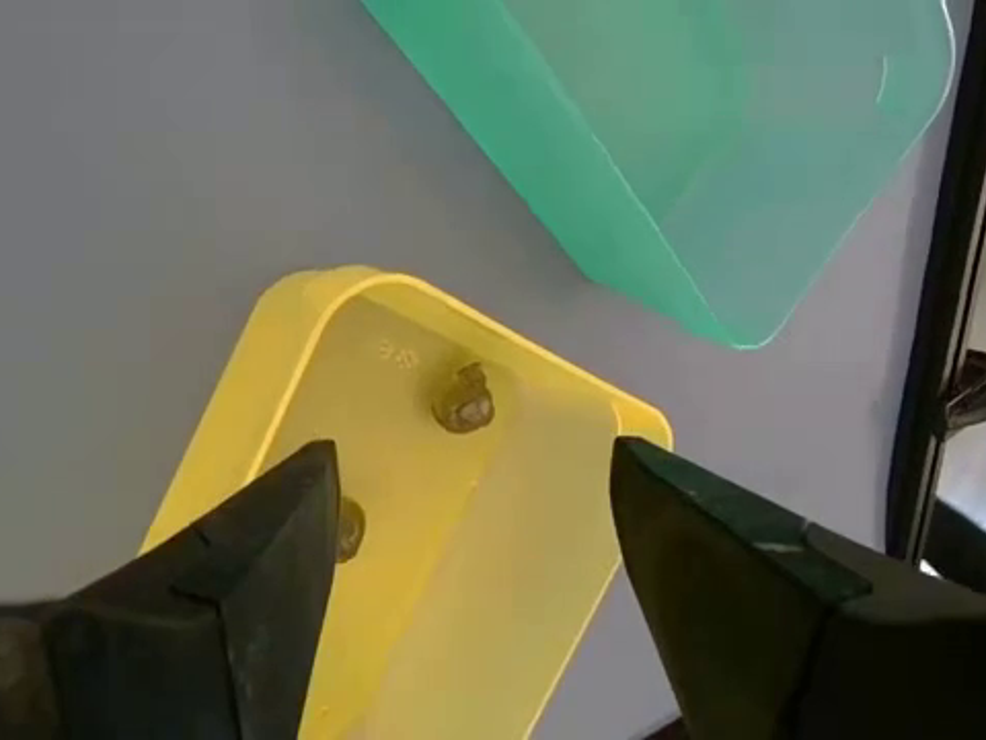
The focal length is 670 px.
Give me the depth of the pale yellow bin at (372, 537). (in meters) A rough figure will do. Use a full sentence. -> The pale yellow bin at (372, 537) lies at roughly 0.24 m from the camera.
wrist camera vertical offset from the tool axis to the pale yellow bin at (372, 537)
(in meters) A rough figure will do. Use a full sentence. -> The TCP, moving up or down in the tool frame to center on the pale yellow bin at (372, 537), needs to go 0.08 m down.
